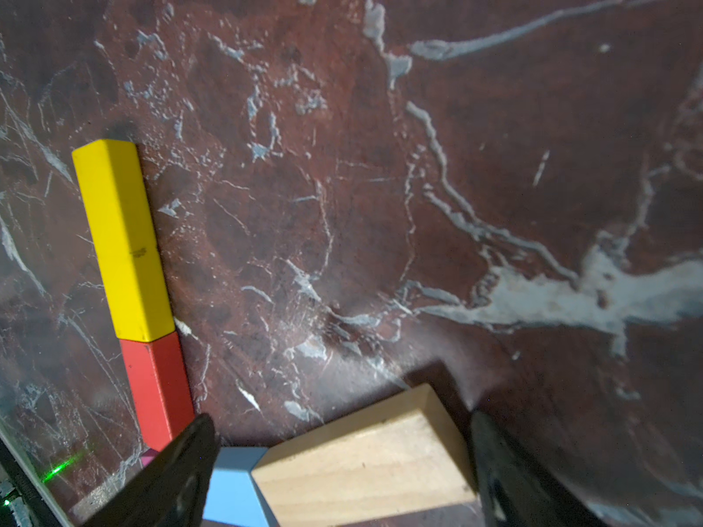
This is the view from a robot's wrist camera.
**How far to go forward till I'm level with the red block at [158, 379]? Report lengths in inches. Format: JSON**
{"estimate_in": 1.7}

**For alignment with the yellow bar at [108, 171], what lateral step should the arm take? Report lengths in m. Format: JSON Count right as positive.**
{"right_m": -0.106}

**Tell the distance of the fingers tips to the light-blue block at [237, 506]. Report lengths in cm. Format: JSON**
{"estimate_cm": 8.7}

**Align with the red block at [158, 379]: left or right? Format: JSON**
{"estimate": "left"}

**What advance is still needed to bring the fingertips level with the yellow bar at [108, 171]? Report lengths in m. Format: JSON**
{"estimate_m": 0.073}

